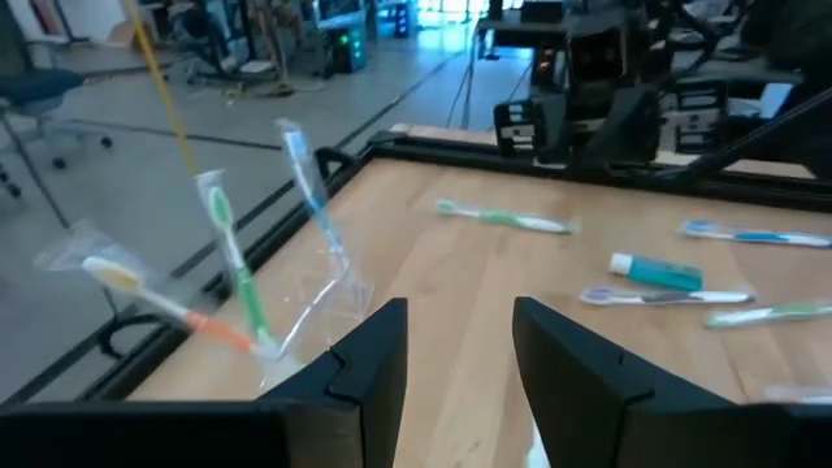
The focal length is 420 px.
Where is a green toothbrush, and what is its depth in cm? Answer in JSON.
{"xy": [221, 212], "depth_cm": 32.4}
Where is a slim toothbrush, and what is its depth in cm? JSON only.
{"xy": [602, 297], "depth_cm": 44.1}
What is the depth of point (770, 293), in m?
0.445
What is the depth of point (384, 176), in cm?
68.9
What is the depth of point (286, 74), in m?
4.307
